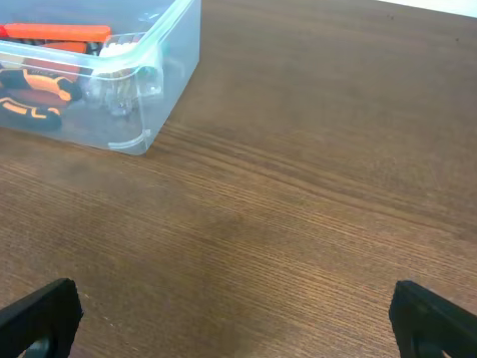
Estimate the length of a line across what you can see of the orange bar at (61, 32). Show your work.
Real size ~ 12.3 cm
Opposite edges: (6, 31), (110, 34)
Apparent size = sqrt((110 - 6)**2 + (34 - 31)**2) = 104 px
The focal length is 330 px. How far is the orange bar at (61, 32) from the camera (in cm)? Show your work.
Distance = focal length * real size / apparent size = 330 * 12.3 / 104 = 39.0 cm
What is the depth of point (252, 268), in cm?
22.4
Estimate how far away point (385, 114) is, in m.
0.34
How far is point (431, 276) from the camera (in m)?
0.22
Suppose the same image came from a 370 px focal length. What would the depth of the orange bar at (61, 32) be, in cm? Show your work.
Distance = focal length * real size / apparent size = 370 * 12.3 / 104 = 43.8 cm
